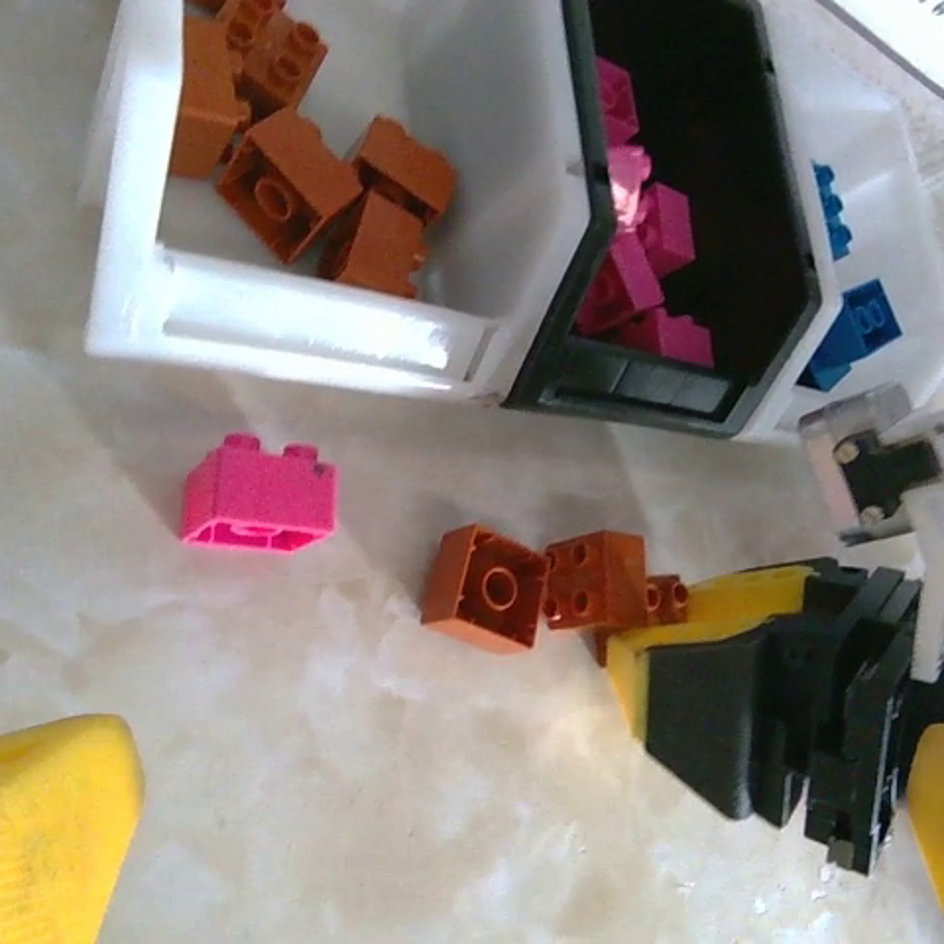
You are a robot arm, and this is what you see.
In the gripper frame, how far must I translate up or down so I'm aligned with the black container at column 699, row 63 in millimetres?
87 millimetres up.
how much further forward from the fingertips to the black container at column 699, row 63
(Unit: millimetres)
310 millimetres.
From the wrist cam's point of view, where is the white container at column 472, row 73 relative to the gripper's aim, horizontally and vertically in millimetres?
18 millimetres left, 81 millimetres up.
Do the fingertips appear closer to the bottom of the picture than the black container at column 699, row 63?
Yes.
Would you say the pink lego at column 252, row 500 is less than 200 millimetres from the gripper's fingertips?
Yes.
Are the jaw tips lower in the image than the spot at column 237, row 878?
No.
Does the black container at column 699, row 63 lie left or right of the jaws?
Right.
